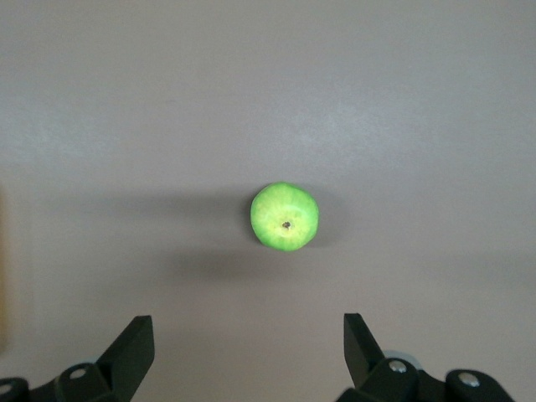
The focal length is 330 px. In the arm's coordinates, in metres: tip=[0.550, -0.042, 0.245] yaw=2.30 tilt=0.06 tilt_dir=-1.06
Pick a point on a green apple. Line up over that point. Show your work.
Green apple: at (285, 217)
Going straight down, the gripper lands at: (268, 240)
Gap right in the image ≈ 0.018 m
Gap up in the image ≈ 0.025 m
Image right, in the arm's axes = (cos(yaw), sin(yaw)) = (cos(2.30), sin(2.30)) = (-0.666, 0.746)
Image up, in the arm's axes = (-sin(yaw), cos(yaw)) = (-0.746, -0.666)
Move = gap right · image right + gap up · image up = 0.018 · (-0.666, 0.746) + 0.025 · (-0.746, -0.666) = (-0.031, -0.003) m
Goal = tip + move = (0.550, -0.042) + (-0.031, -0.003) = (0.519, -0.045) m
Length of the move = √((-0.031)² + (-0.003)²) = 0.031 m
Lined up before moving (within 0.02 m)? 0.031 ≥ 0.02, so no
